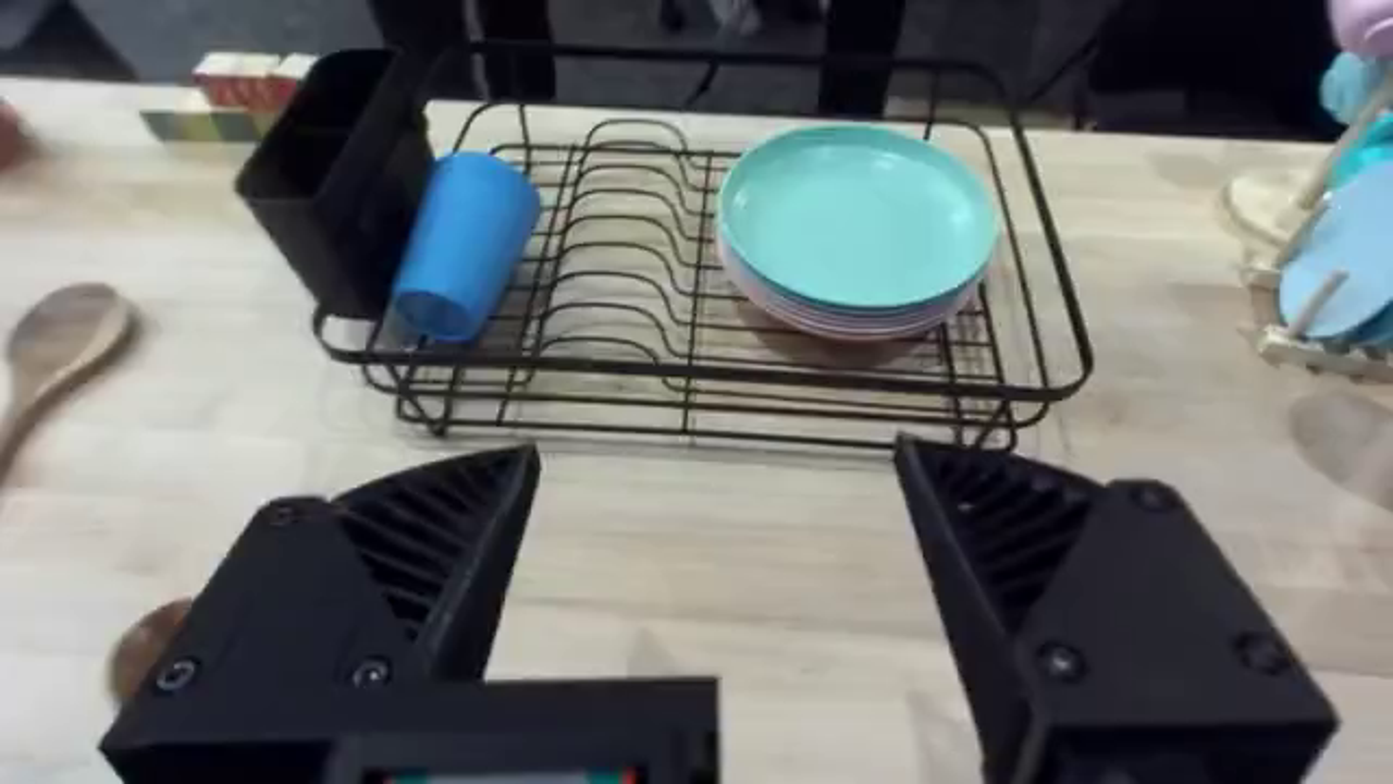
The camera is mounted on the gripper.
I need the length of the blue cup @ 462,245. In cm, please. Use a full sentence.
Measured end to end, the blue cup @ 462,245 is approximately 11.9 centimeters.
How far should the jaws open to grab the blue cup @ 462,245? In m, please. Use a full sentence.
The blue cup @ 462,245 has a width of 0.060 meters.
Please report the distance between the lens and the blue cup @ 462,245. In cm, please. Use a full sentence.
The distance between the lens and the blue cup @ 462,245 is 47.1 centimeters.
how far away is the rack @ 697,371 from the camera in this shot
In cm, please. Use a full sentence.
The camera sees the rack @ 697,371 at a depth of 39.4 centimeters.
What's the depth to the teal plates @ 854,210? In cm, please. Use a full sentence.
The range from the camera to the teal plates @ 854,210 is 53.5 centimeters.
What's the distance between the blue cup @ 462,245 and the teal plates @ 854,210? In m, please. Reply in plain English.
Straight-line distance, the blue cup @ 462,245 to the teal plates @ 854,210: 0.254 meters.
